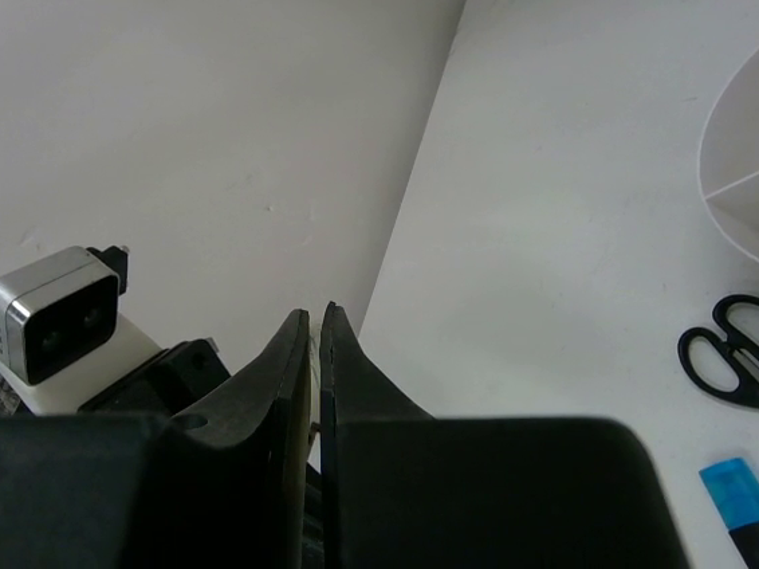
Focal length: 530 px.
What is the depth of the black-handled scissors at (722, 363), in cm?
31.8
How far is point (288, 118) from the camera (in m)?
0.734
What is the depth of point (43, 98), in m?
0.631
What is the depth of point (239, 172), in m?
0.716
